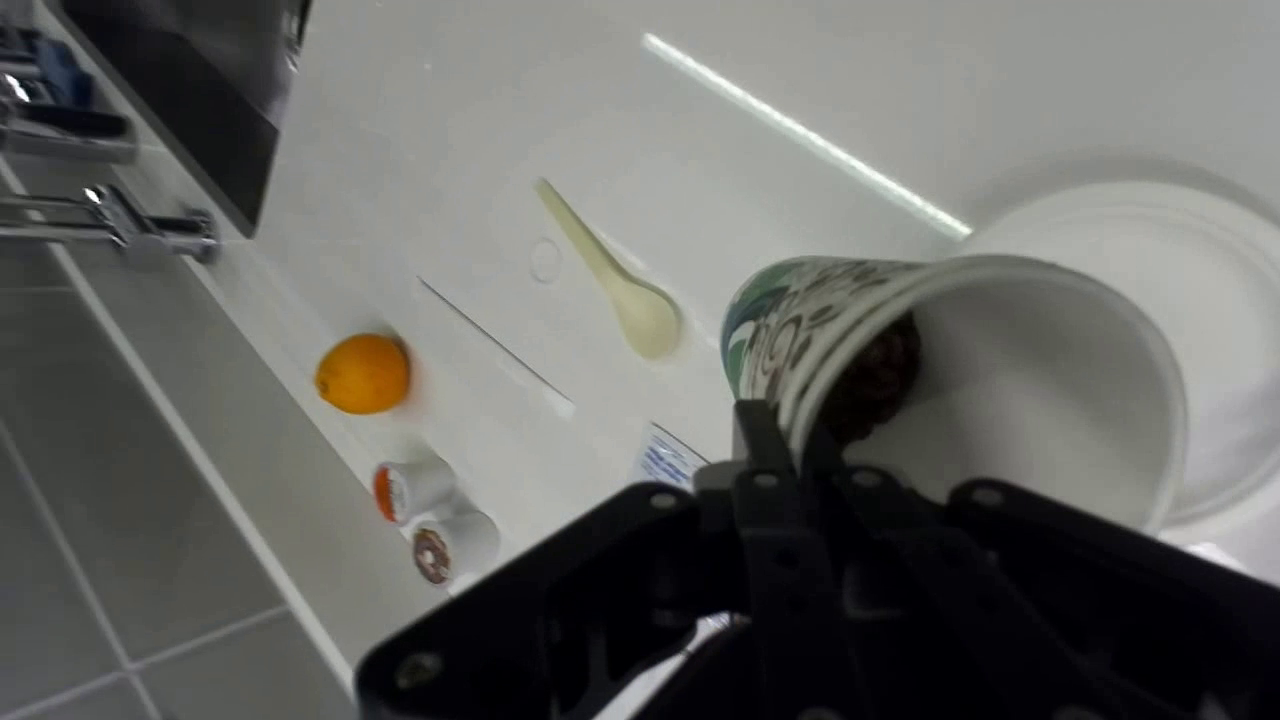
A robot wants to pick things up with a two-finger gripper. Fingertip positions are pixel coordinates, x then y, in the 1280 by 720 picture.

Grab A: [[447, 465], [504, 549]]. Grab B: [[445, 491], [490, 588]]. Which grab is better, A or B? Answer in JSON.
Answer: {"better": "B", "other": "slips"}

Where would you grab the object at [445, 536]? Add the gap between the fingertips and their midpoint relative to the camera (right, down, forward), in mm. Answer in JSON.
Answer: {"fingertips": [[449, 498], [478, 587]], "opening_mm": 70, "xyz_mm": [-137, 134, 554]}

